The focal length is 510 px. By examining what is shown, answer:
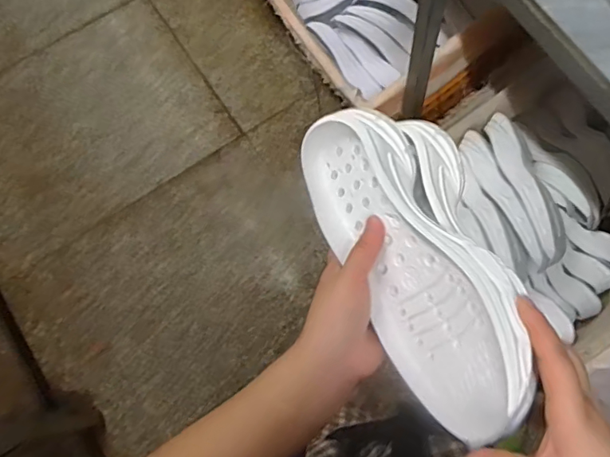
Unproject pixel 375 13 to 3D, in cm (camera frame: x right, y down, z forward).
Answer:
(15.4, -46.4, 108.6)

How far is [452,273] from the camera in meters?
0.35

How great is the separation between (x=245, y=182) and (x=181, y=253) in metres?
0.27

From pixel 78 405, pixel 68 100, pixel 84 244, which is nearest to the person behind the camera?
pixel 78 405

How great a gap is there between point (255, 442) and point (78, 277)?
1324mm

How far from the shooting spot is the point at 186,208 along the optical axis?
1545 mm

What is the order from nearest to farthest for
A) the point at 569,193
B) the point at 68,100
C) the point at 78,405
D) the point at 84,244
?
the point at 569,193, the point at 78,405, the point at 84,244, the point at 68,100

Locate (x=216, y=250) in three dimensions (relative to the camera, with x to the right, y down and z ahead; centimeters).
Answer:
(-24.6, 6.2, 150.9)

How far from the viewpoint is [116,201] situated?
1.59 m

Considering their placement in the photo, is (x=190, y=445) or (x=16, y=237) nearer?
(x=190, y=445)

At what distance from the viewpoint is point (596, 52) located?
0.48m

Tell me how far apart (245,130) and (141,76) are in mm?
408

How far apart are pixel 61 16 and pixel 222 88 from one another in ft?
2.14

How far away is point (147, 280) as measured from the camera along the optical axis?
1.52 meters

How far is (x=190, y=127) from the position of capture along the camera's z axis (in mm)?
1626

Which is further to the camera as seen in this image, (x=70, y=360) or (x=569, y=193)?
(x=70, y=360)

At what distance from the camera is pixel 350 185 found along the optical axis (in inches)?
16.79

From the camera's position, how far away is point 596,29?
0.48 meters

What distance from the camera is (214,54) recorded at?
1.69 metres

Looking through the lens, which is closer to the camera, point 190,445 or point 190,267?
point 190,445

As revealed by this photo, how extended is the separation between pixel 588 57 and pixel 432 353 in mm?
348

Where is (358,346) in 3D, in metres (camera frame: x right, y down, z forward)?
(0.040, 0.087, 0.376)

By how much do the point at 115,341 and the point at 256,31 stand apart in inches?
40.54
